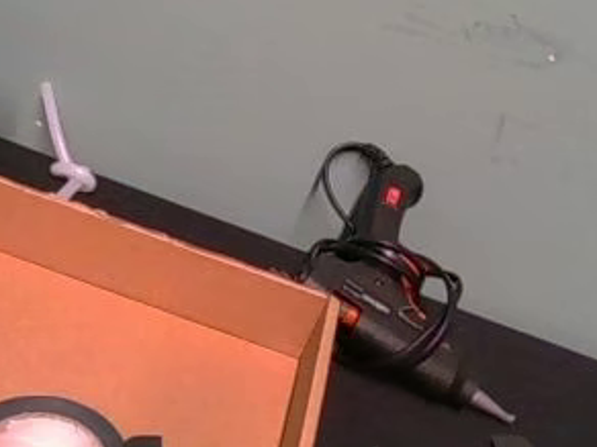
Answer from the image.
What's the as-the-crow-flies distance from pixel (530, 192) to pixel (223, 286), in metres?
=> 0.178 m
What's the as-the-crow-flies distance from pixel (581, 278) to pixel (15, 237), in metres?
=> 0.303 m
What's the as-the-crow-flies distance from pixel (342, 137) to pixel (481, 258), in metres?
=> 0.105 m
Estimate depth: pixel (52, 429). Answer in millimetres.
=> 281 mm
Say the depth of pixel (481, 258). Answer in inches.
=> 18.1 in
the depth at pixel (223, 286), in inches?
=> 14.8 in
